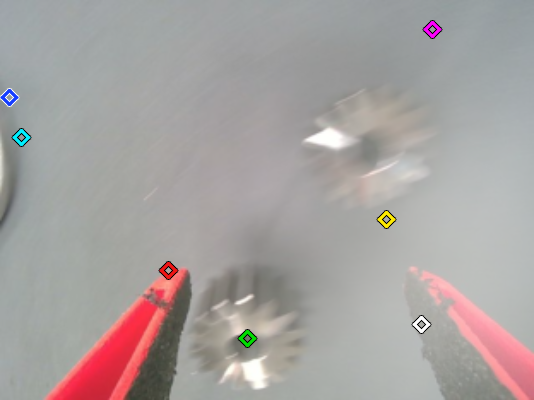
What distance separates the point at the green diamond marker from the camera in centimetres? 14.4
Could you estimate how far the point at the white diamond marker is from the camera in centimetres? 8.5
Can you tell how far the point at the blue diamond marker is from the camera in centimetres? 12.9
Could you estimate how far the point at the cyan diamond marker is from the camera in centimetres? 13.5
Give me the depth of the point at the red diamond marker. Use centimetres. 16.2
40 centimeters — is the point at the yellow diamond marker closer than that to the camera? Yes
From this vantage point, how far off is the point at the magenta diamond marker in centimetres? 13.0
